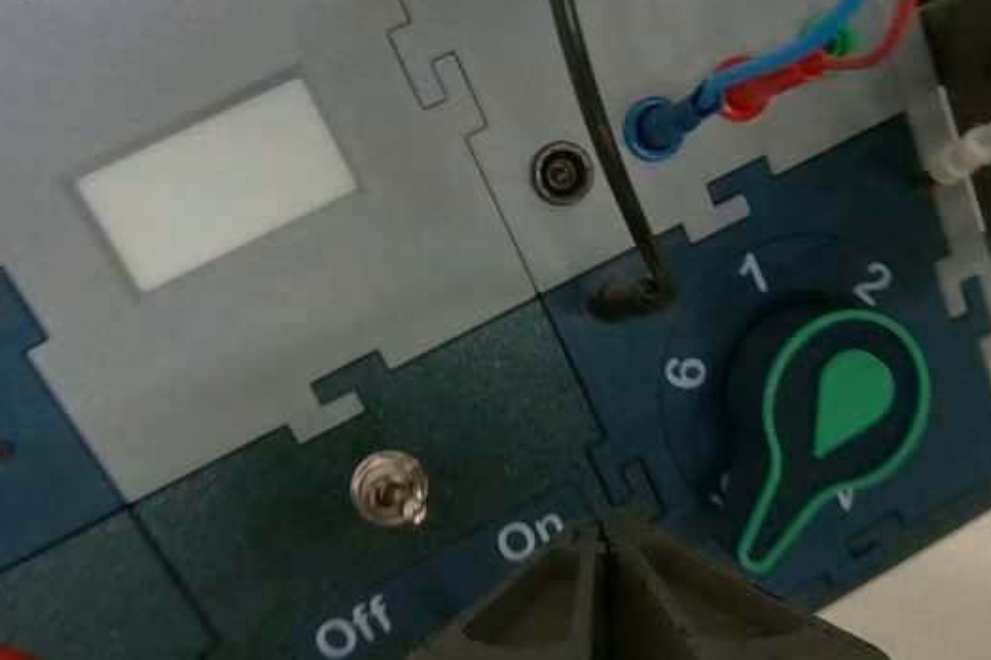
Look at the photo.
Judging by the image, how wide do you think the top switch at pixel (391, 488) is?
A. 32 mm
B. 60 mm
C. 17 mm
C.
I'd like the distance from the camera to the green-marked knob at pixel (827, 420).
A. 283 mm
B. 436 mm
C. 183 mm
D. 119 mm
C.
